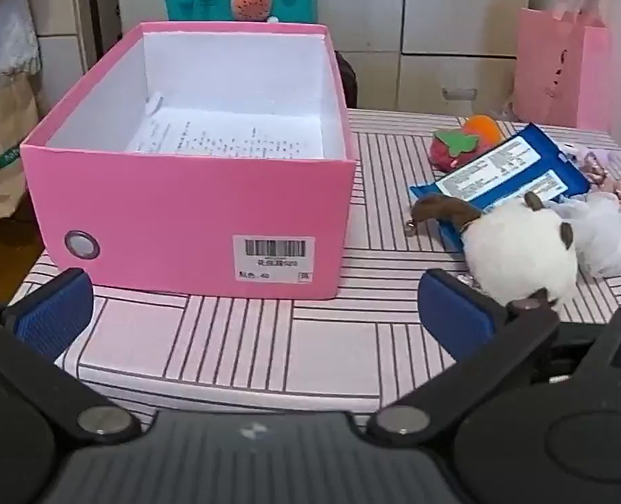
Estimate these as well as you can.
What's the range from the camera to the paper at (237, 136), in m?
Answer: About 0.513 m
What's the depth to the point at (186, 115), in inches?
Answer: About 21.3 in
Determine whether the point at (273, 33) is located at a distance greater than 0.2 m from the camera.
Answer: Yes
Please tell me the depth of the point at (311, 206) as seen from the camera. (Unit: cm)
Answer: About 29.2 cm
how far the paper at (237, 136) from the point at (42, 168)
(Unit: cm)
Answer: About 26.4 cm
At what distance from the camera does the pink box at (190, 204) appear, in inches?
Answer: About 11.4 in
